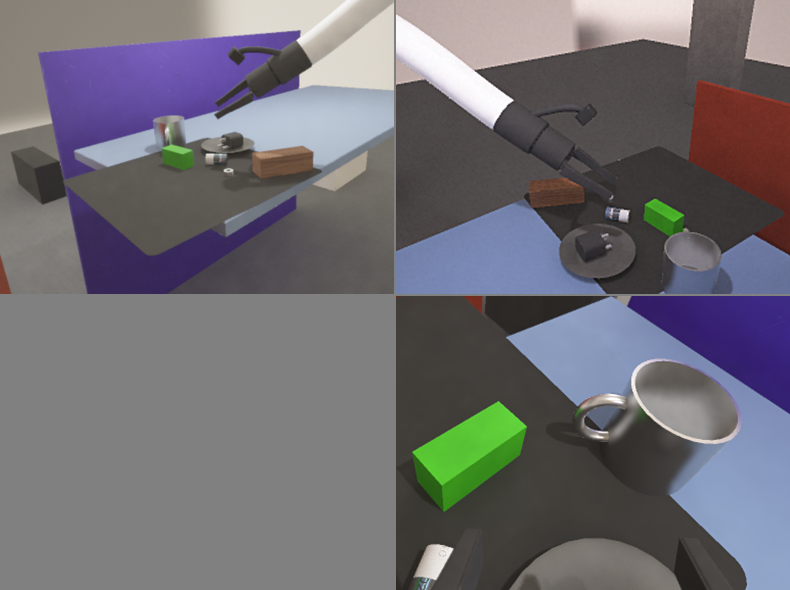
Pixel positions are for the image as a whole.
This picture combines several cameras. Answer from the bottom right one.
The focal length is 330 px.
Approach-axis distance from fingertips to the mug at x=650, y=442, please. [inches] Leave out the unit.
5.0
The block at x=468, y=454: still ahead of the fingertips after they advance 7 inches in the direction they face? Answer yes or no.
no
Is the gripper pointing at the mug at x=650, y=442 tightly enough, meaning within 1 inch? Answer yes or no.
no
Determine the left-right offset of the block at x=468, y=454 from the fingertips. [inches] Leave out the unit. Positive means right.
-2.8
